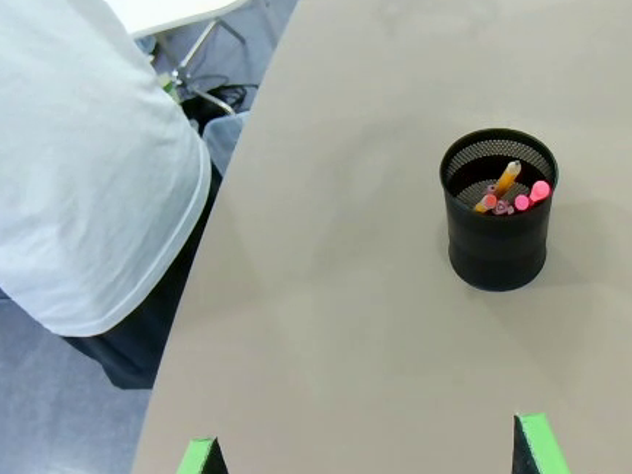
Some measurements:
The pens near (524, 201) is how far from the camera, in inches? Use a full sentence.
The camera sees the pens near (524, 201) at a depth of 12.7 inches.
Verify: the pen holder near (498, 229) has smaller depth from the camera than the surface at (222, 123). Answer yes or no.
Yes.
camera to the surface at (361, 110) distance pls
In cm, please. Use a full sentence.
Looking through the camera, the surface at (361, 110) is about 57.3 centimeters away.
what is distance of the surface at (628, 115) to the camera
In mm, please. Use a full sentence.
The camera sees the surface at (628, 115) at a depth of 472 millimeters.
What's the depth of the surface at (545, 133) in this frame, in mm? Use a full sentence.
From where the picture was taken, the surface at (545, 133) is about 486 millimeters away.
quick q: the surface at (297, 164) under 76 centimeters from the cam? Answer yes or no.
Yes.
